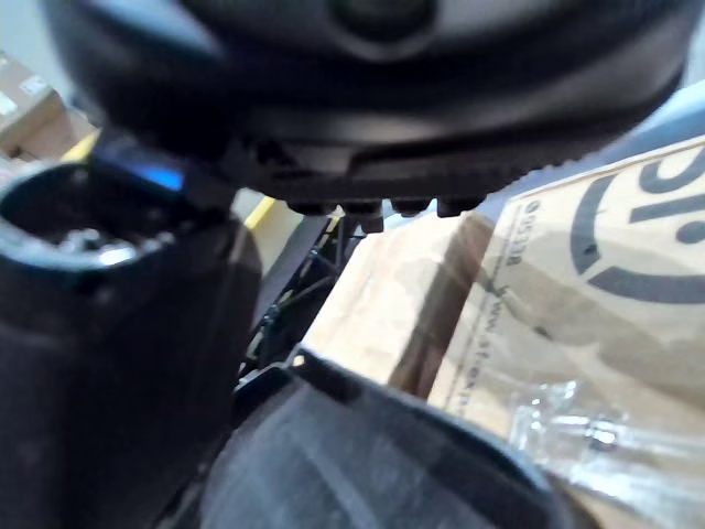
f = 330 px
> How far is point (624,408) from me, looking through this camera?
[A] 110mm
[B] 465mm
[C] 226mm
A
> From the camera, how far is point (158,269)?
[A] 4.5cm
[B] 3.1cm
A
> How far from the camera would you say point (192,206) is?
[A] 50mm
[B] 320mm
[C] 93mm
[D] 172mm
A
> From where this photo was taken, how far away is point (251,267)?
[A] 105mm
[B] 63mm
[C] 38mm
B
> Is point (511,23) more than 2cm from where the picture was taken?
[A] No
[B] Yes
B
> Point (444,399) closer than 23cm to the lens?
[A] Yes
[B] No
A
